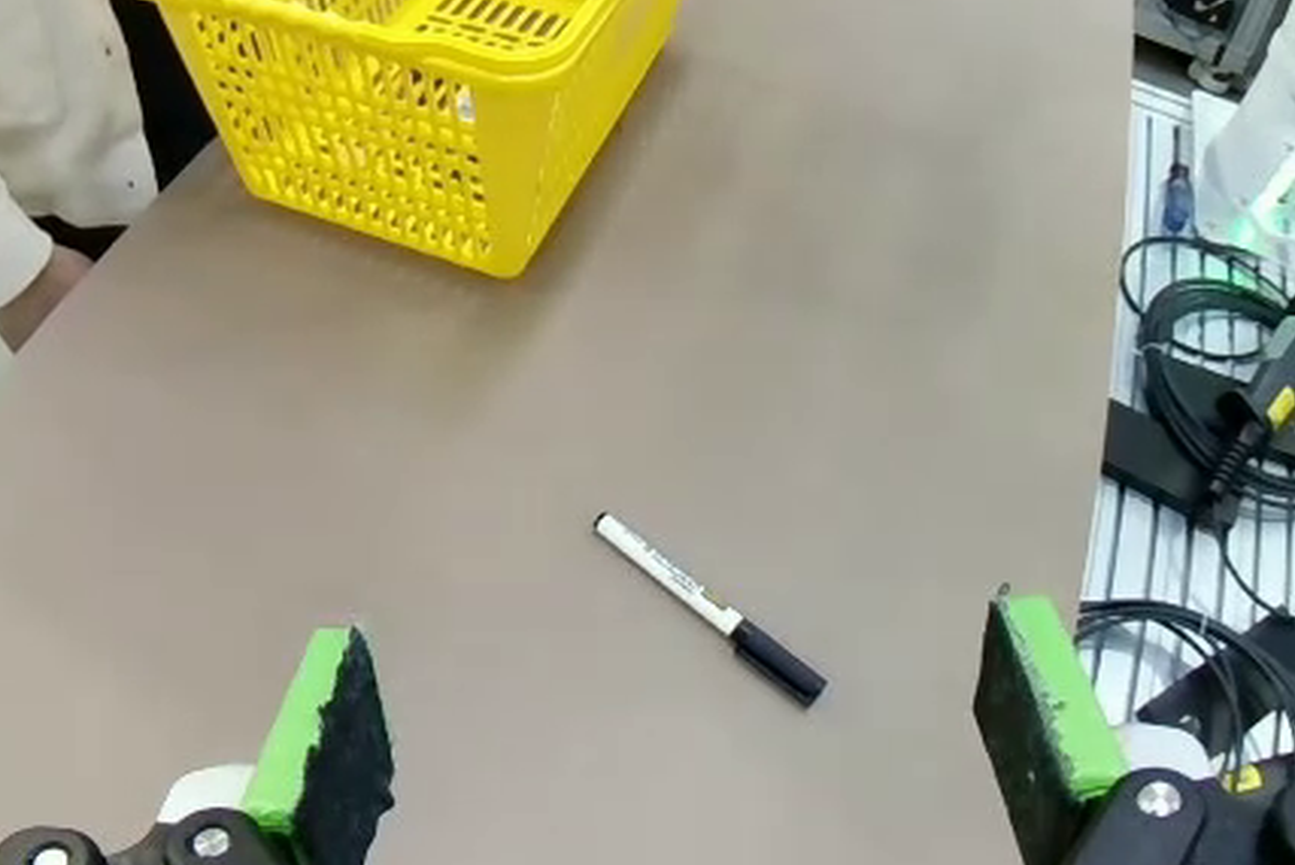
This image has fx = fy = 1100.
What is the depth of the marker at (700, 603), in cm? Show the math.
Actual size ≈ 13.7 cm
Opposite edges: (594, 521), (817, 695)
Size in the image = √((817 - 594)² + (695 - 521)²) = 283 px
Distance from the camera = focal length · actual size / size in the image = 1100 · 13.7 / 283 = 53.3 cm
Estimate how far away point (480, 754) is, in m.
0.456
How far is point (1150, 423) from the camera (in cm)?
76.9
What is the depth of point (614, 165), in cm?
71.0
